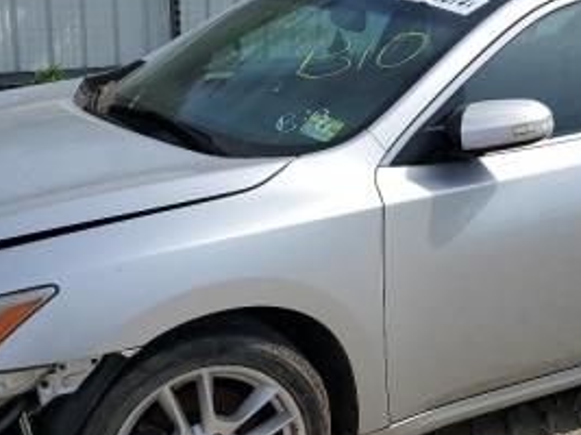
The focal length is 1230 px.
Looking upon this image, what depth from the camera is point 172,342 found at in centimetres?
321

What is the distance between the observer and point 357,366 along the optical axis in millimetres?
3488

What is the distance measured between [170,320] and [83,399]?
290mm

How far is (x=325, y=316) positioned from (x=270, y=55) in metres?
1.09

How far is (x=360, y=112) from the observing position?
12.0 ft

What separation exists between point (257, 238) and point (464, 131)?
704 millimetres

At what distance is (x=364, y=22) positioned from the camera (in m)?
4.04

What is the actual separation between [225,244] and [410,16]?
3.85 feet

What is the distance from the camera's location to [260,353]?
3.30m

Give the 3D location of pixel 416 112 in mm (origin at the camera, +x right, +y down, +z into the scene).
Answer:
(368, -306, 3592)

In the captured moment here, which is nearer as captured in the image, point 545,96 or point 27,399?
point 27,399

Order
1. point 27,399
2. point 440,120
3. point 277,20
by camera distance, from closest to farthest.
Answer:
point 27,399
point 440,120
point 277,20

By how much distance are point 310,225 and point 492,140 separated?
1.99ft

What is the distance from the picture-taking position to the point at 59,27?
10.2m

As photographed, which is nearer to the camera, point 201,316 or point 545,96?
point 201,316

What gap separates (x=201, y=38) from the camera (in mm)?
4562

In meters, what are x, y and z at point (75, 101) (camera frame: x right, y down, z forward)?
(-0.75, -0.40, 4.39)

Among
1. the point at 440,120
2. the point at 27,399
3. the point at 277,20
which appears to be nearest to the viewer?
the point at 27,399

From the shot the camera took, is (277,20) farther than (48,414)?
Yes

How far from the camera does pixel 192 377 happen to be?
10.6ft

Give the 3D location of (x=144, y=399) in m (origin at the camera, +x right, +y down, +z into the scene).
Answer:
(-0.37, 0.46, 3.15)

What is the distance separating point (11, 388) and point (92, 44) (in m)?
7.62

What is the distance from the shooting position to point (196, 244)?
3.18m
